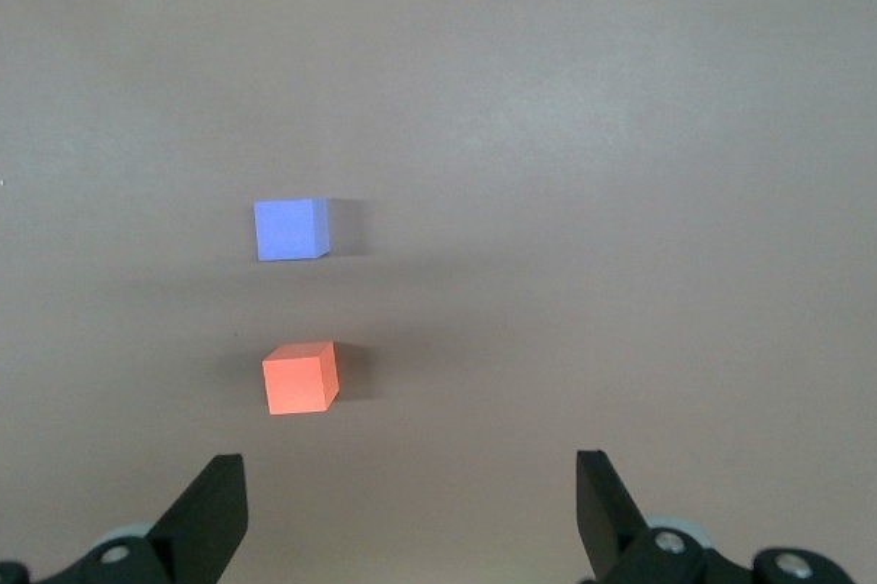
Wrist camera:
what in-plane offset gets the end effector aligned with the small light sky-blue matte cube @ [292, 226] in the wrist cam view
Answer:
You'd go 0.142 m to the left and 0.044 m up.
How much approach distance remains between the fingertips and the small light sky-blue matte cube @ [292, 226]?
Answer:
Still 0.407 m.
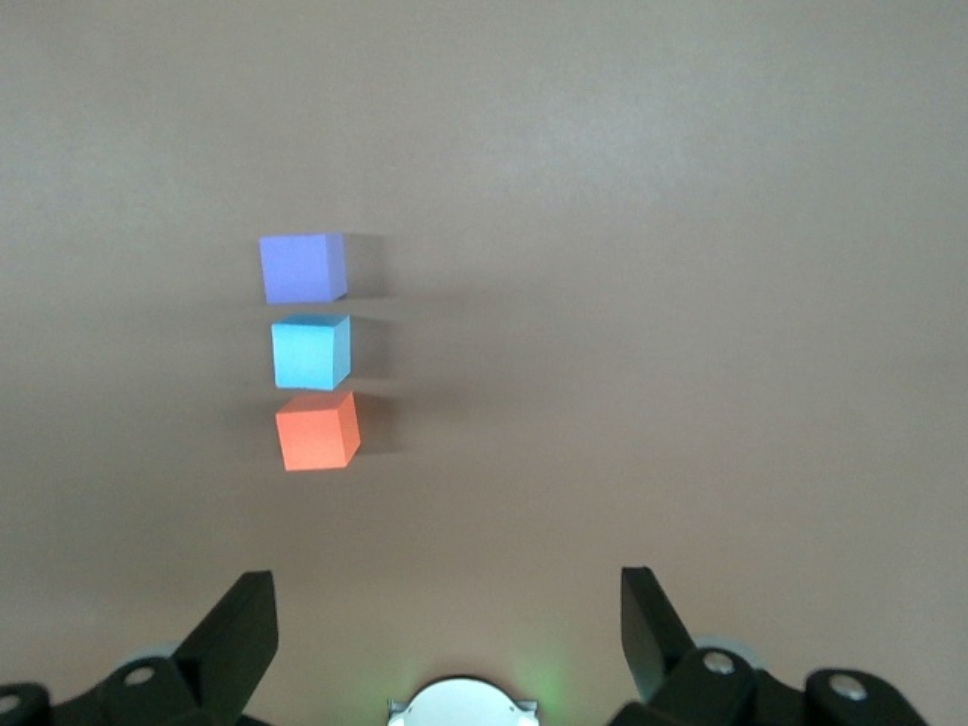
what in-plane offset gets the end effector aligned with the small light sky-blue matte cube @ [310, 344] in the wrist cam view
Answer:
You'd go 0.150 m to the left and 0.035 m up.
How much approach distance remains between the fingertips and the small light sky-blue matte cube @ [310, 344]?
Answer:
Still 0.389 m.
